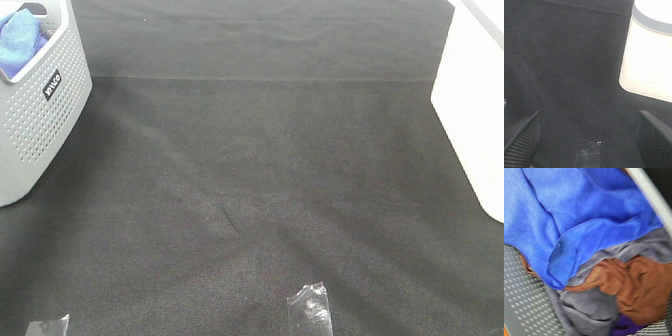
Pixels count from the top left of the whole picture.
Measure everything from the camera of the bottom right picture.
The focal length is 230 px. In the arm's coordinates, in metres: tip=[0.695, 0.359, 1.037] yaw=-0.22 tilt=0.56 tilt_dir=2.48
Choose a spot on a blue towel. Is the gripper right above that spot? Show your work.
Blue towel: pixel (568, 205)
Going straight down, the gripper lands at: (659, 249)
Error right in the picture ≈ -0.132 m
Error up in the picture ≈ 0.062 m
Picture right, in the arm's axes = (cos(yaw), sin(yaw)) = (cos(-0.22), sin(-0.22)) = (0.976, -0.218)
Picture up, in the arm's axes = (-sin(yaw), cos(yaw)) = (0.218, 0.976)
Move = error right × picture right + error up × picture up = -0.132 × (0.976, -0.218) + 0.062 × (0.218, 0.976) = (-0.115, 0.089) m
New position = tip + move = (0.695, 0.359) + (-0.115, 0.089) = (0.580, 0.448) m
Length of the move = √((-0.115)² + 0.089²) = 0.145 m
Lined up (within 0.02 m)? 0.145 ≥ 0.02, so no
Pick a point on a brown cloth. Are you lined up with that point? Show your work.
Brown cloth: pixel (638, 285)
Going straight down, the gripper lands at: (659, 249)
Error right in the picture ≈ -0.025 m
Error up in the picture ≈ -0.058 m
Picture right, in the arm's axes = (cos(yaw), sin(yaw)) = (cos(-0.22), sin(-0.22)) = (0.976, -0.218)
Picture up, in the arm's axes = (-sin(yaw), cos(yaw)) = (0.218, 0.976)
Move = error right × picture right + error up × picture up = -0.025 × (0.976, -0.218) + (-0.058) × (0.218, 0.976) = (-0.037, -0.051) m
New position = tip + move = (0.695, 0.359) + (-0.037, -0.051) = (0.658, 0.308) m
Length of the move = √((-0.037)² + (-0.051)²) = 0.063 m
Lined up (within 0.02 m)? 0.063 ≥ 0.02, so no
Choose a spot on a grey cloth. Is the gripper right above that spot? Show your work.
Grey cloth: pixel (587, 310)
Going straight down, the gripper lands at: (659, 249)
Error right in the picture ≈ -0.101 m
Error up in the picture ≈ -0.107 m
Picture right, in the arm's axes = (cos(yaw), sin(yaw)) = (cos(-0.22), sin(-0.22)) = (0.976, -0.218)
Picture up, in the arm's axes = (-sin(yaw), cos(yaw)) = (0.218, 0.976)
Move = error right × picture right + error up × picture up = -0.101 × (0.976, -0.218) + (-0.107) × (0.218, 0.976) = (-0.122, -0.082) m
New position = tip + move = (0.695, 0.359) + (-0.122, -0.082) = (0.573, 0.277) m
Length of the move = √((-0.122)² + (-0.082)²) = 0.147 m
Lined up (within 0.02 m)? 0.147 ≥ 0.02, so no
